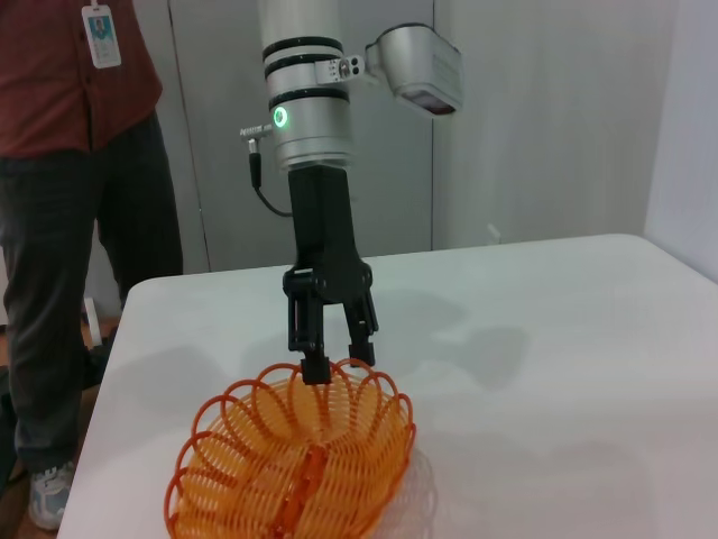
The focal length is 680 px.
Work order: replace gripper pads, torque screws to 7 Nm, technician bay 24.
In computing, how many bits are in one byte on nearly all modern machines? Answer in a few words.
Eight bits
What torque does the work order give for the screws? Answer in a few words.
7 Nm
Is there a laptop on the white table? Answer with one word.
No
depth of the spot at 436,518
42.2 centimeters
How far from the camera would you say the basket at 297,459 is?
46.0 centimeters
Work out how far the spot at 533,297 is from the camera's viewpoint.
69.9 centimeters
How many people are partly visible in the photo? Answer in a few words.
One person
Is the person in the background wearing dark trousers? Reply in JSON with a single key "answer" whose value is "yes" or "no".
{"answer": "yes"}
